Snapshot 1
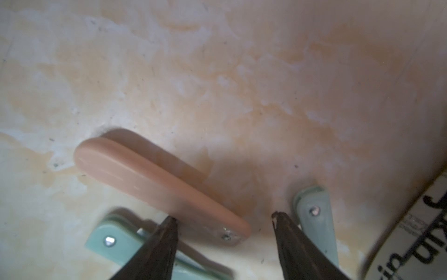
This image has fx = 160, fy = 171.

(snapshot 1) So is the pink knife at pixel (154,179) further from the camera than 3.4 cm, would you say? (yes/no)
yes
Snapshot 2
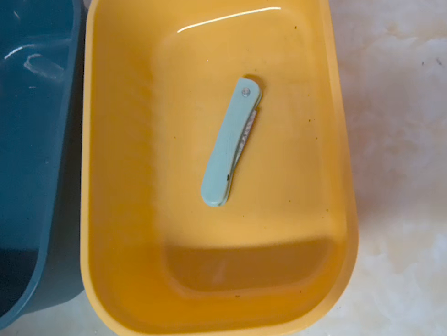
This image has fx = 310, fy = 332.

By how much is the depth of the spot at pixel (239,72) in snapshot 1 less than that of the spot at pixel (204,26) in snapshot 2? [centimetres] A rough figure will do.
20 cm
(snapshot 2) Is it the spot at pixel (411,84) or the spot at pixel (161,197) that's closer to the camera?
the spot at pixel (411,84)
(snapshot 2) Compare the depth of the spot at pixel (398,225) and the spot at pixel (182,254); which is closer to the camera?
the spot at pixel (398,225)
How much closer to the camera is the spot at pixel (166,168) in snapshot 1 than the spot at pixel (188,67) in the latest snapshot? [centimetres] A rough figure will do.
20 cm
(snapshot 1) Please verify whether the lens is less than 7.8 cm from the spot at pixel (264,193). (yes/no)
no
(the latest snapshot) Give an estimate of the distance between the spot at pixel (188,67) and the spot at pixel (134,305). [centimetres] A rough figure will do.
18 cm
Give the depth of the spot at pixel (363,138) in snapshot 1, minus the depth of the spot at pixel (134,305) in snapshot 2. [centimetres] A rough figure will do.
-11 cm
